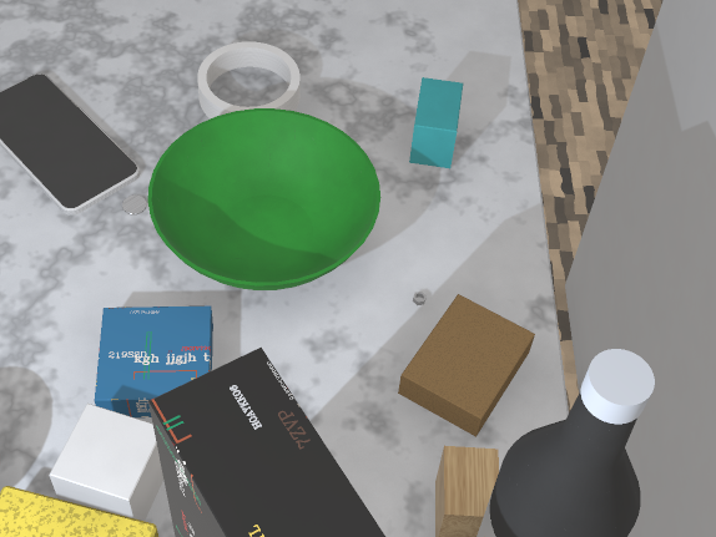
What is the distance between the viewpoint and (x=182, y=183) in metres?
0.916

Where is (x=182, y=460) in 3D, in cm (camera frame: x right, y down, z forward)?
(-8.9, 9.8, 56.8)

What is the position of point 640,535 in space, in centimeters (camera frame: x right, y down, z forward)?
(34.8, 32.9, 137.8)

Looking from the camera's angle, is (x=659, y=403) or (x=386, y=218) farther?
(x=659, y=403)

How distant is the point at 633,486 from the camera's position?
0.578 m

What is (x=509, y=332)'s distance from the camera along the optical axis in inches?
33.31

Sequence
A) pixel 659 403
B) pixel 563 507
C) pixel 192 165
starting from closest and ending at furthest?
1. pixel 563 507
2. pixel 192 165
3. pixel 659 403

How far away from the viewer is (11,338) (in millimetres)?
853

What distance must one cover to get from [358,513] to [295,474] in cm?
3.8

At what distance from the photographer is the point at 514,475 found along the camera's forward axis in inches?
23.10

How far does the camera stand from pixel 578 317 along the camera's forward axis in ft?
5.702

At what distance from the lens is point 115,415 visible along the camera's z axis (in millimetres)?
755

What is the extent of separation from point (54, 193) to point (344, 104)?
0.272 meters

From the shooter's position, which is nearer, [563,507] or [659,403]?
[563,507]

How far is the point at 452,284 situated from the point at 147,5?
16.91 inches

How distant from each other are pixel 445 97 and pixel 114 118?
0.969 feet

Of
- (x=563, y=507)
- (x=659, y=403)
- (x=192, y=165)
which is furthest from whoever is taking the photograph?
(x=659, y=403)

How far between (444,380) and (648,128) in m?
0.706

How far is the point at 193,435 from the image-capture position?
57.6 centimetres

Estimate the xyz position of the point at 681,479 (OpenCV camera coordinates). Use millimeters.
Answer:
(357, 232, 1233)

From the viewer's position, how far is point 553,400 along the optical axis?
845 mm

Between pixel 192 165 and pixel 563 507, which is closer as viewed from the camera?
pixel 563 507

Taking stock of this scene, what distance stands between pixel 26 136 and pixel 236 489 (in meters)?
0.516
